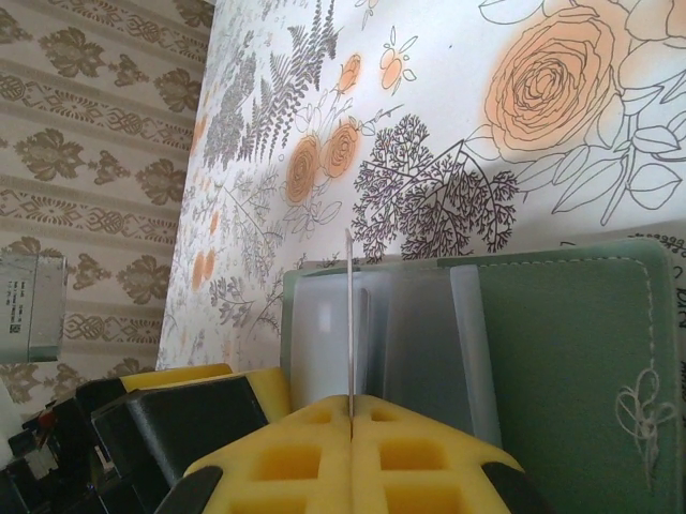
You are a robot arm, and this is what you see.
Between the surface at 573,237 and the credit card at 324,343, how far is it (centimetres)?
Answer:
8.2
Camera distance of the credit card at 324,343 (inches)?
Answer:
5.5
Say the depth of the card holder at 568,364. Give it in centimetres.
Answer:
8.1
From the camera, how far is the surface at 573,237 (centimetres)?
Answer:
9.7
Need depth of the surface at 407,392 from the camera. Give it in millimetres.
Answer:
112
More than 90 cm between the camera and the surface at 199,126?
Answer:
No.
